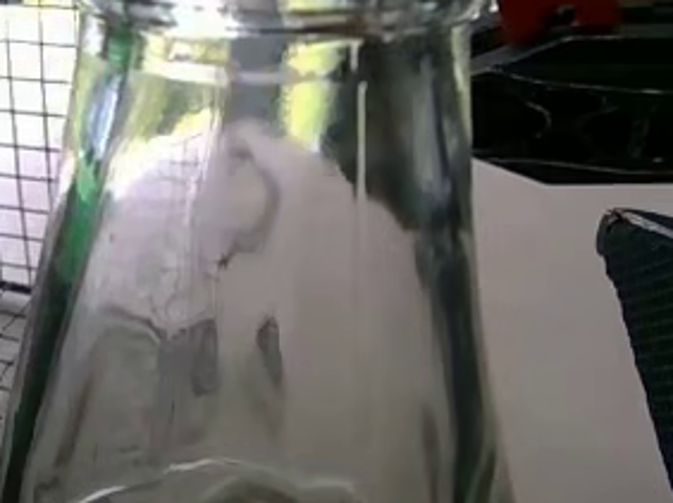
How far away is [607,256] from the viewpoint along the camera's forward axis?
0.102 meters

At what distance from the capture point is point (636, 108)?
0.139 metres

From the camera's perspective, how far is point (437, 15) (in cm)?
7.7

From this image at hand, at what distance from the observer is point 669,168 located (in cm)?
14.3
